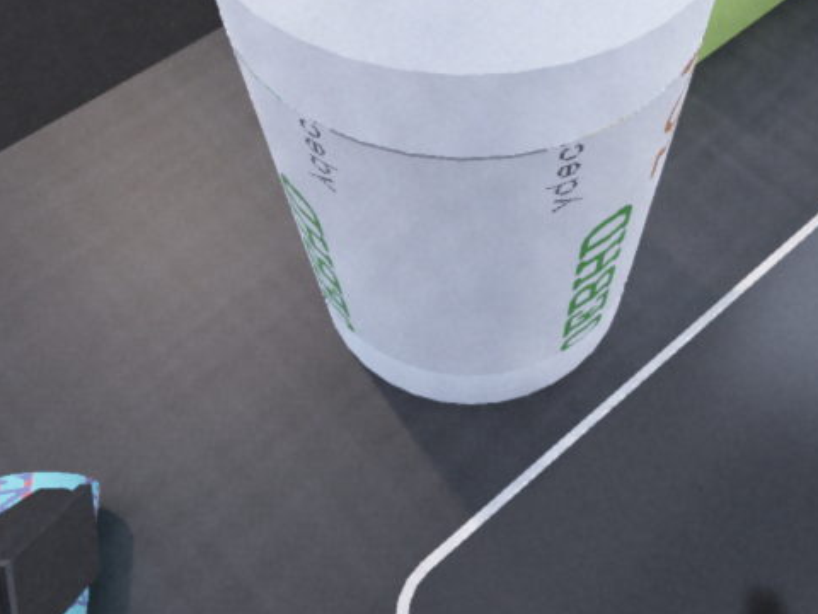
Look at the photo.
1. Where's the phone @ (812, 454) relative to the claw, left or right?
Right, as far as I can tell.
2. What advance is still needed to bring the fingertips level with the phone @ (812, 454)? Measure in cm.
4 cm forward.
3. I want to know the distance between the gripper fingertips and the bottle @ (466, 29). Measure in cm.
About 6 cm from the bottle @ (466, 29).
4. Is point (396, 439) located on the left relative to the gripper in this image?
yes
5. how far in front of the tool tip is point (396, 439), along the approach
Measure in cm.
Close to 5 cm.
